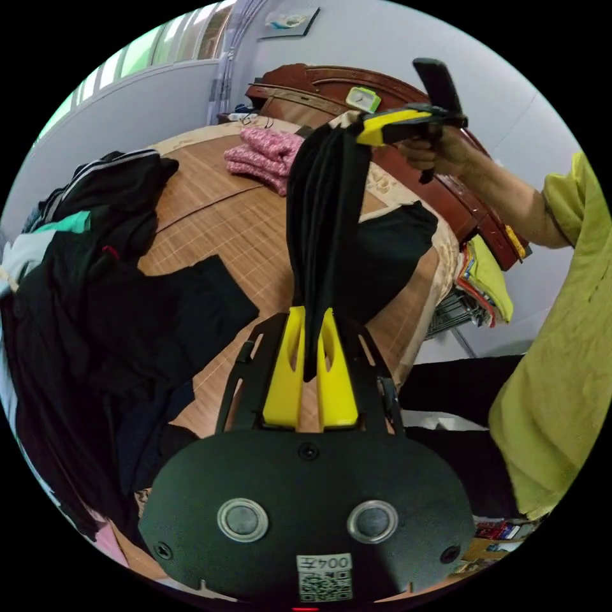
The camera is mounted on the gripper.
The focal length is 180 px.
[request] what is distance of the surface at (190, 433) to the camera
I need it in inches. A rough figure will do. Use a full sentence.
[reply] From the viewpoint of this photo, the surface at (190, 433) is 12 in away.
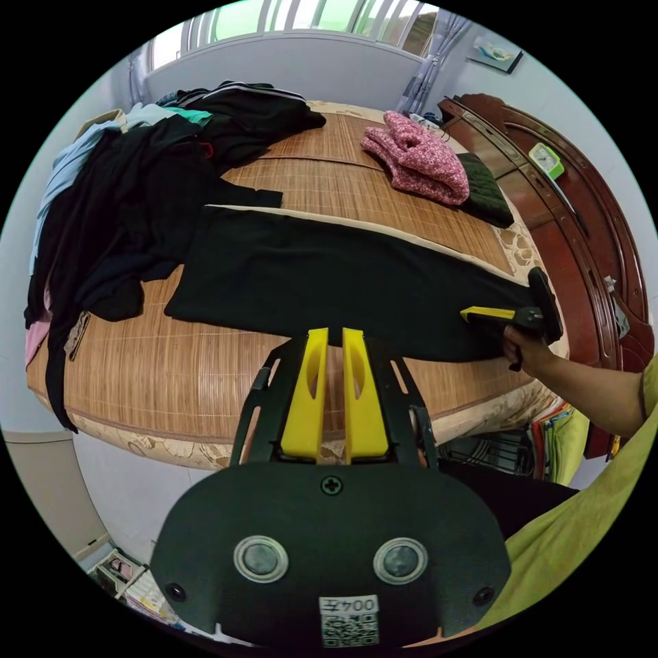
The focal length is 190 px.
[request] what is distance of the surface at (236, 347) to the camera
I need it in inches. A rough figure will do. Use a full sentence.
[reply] From the viewpoint of this photo, the surface at (236, 347) is 14 in away.
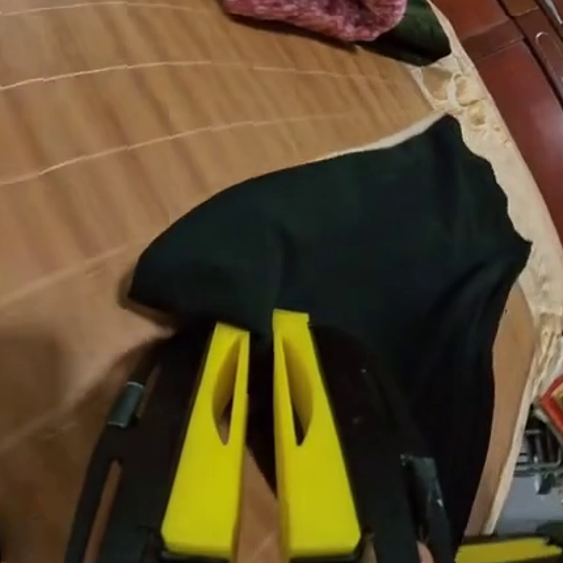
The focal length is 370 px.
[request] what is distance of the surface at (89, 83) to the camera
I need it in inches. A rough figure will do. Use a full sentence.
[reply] From the viewpoint of this photo, the surface at (89, 83) is 9 in away.
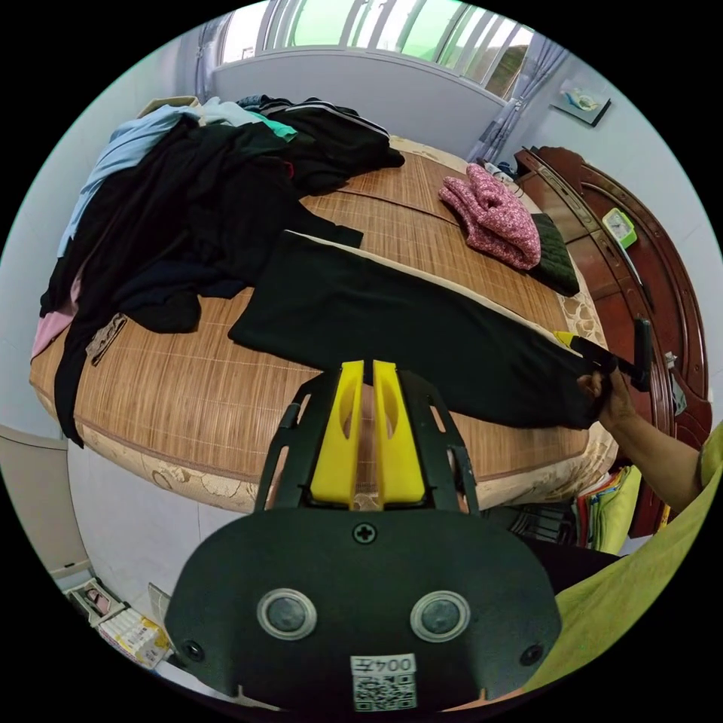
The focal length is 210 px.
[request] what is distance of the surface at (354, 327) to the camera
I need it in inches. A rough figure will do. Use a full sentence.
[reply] From the viewpoint of this photo, the surface at (354, 327) is 18 in away.
